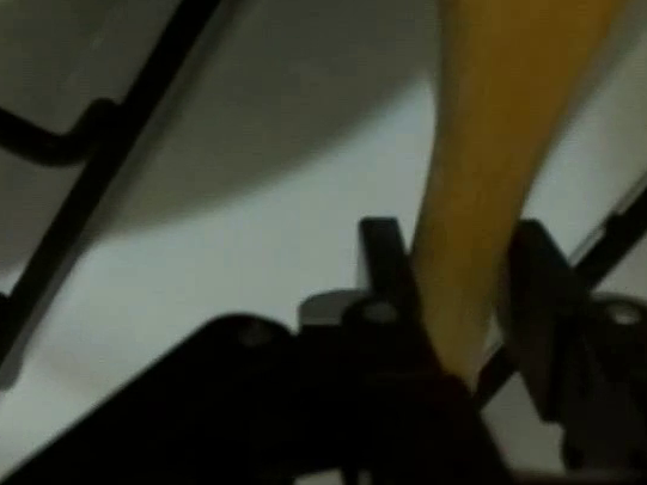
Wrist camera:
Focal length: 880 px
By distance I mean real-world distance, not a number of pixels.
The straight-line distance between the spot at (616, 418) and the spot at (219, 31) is 110 millimeters.
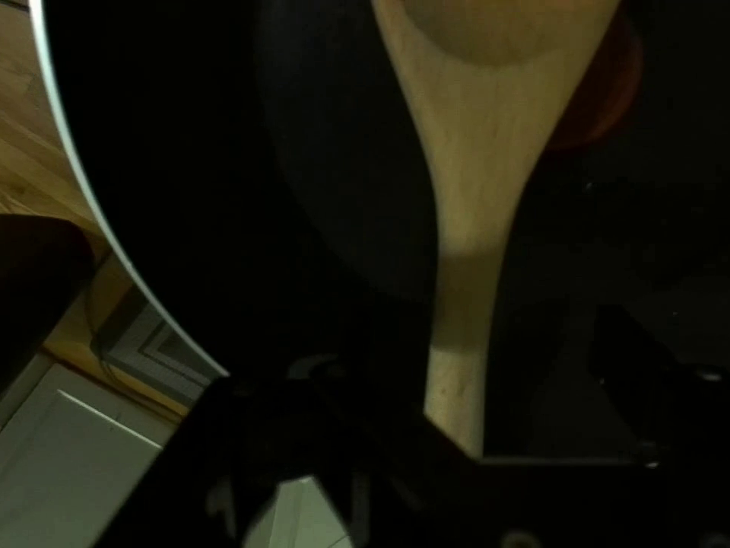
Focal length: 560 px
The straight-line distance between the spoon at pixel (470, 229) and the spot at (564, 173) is 53 millimeters.
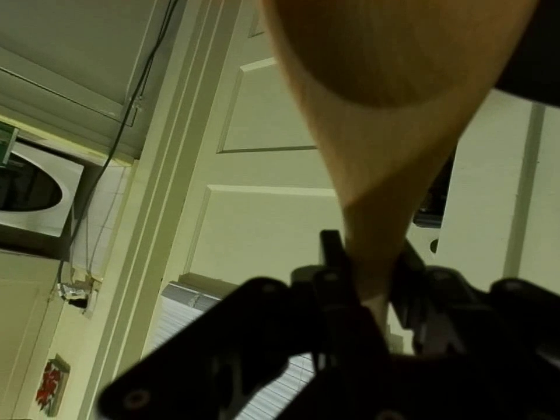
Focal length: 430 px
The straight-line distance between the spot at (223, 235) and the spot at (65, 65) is 625 millimeters.
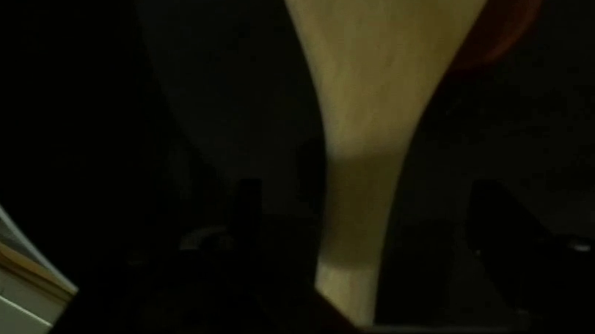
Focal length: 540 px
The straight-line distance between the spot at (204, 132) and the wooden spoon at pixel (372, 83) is 64 millimeters.
